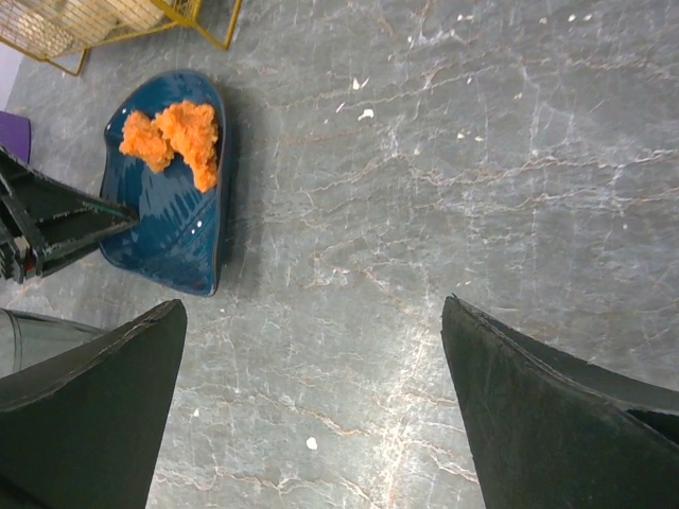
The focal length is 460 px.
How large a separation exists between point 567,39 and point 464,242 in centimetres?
11.5

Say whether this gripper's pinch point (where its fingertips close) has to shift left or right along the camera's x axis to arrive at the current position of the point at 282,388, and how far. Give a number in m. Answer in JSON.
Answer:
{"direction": "left", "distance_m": 0.026}

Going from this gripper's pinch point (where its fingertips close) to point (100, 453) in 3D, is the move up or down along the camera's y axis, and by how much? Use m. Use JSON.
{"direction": "down", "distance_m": 0.022}

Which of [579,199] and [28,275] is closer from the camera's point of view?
[579,199]

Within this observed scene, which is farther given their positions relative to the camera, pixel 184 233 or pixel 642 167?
pixel 184 233

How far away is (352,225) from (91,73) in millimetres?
407

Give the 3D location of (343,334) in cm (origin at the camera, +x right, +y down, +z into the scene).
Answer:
(0.2, 4.7, 26.9)

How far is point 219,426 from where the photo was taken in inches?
11.90

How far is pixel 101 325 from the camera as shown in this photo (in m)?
0.395

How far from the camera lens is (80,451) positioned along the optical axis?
80 millimetres

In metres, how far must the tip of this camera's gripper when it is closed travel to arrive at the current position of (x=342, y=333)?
0.123

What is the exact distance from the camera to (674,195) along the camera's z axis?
0.659ft

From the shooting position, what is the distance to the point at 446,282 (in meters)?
0.244

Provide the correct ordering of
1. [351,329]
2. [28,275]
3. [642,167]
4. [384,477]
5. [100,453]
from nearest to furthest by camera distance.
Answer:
[100,453] → [642,167] → [384,477] → [351,329] → [28,275]

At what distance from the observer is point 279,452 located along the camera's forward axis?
27.4 centimetres

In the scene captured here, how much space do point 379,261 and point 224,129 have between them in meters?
0.157

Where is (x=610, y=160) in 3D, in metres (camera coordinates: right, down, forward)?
(0.124, -0.043, 0.216)

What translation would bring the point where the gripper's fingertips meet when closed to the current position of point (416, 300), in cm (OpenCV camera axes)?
(5.0, 0.7, 10.1)

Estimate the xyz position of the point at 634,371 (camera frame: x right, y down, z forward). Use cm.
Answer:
(12.2, 4.9, 19.5)

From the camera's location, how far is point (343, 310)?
0.272 m

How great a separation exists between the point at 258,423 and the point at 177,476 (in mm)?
82

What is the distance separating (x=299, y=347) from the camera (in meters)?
0.282

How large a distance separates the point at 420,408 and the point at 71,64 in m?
0.562

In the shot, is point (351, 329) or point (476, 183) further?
point (351, 329)

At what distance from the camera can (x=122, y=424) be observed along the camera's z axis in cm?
9.8

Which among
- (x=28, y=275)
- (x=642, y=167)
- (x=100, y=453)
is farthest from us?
(x=28, y=275)

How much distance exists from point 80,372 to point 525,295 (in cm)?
19.6
